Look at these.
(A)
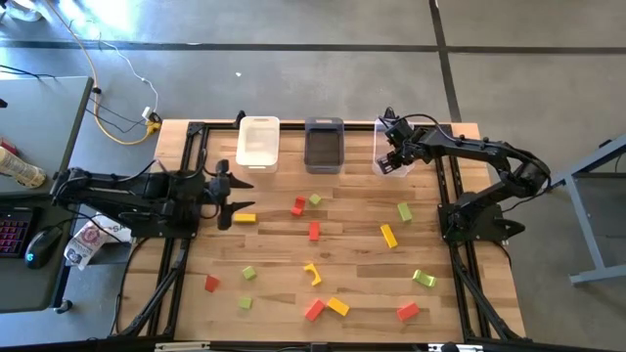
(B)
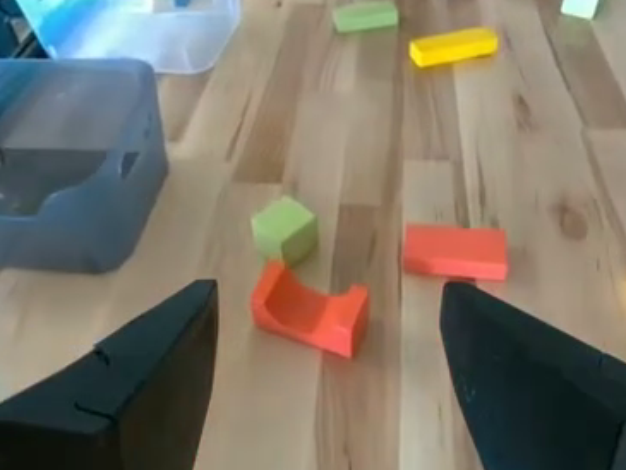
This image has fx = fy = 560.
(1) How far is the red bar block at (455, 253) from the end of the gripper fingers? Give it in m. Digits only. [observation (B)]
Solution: 0.242
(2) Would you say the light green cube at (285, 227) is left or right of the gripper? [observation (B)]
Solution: left
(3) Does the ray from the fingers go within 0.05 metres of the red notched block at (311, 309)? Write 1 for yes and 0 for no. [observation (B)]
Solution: 0
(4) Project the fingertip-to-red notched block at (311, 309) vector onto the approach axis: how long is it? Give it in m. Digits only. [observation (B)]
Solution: 0.184
